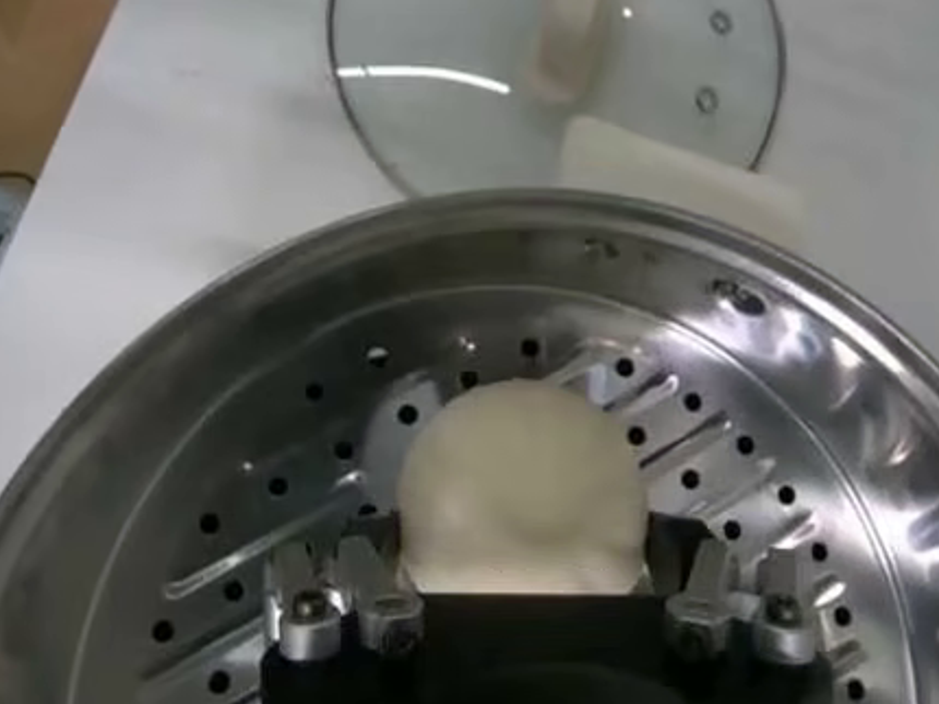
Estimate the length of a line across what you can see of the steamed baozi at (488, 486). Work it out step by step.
Actual size ≈ 8.0 cm
Endpoints: (398, 486), (645, 486)
Size in the image = 645 − 398 = 247 px
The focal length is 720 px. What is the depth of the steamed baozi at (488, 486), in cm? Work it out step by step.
Depth = focal length × actual size ÷ size in the image = 720 × 8.0 ÷ 247 = 23.3 cm
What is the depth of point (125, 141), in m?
0.407
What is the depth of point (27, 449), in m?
0.371
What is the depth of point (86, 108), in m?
0.409
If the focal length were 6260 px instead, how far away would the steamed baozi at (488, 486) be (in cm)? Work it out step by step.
Depth = focal length × actual size ÷ size in the image = 6260 × 8.0 ÷ 247 = 202.8 cm
